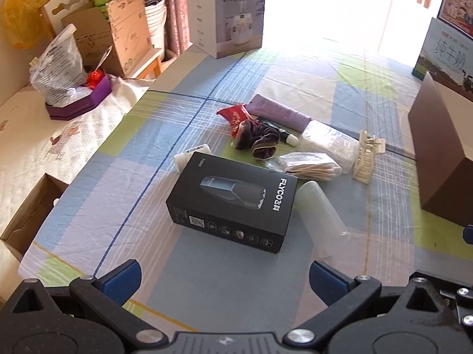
Grasp planning: width of the black shaver box near x=239, y=202 in centimeters? Reply in plain English.
8.6 cm, roughly.
Distance from camera: which is greater, the black shaver box near x=239, y=202 or the brown box near x=19, y=233? Reply in plain English.
Farther: the brown box
Work out how long the black shaver box near x=239, y=202 is. Measure in centimeters. Reply in plain English.
Maybe 12.5 cm.
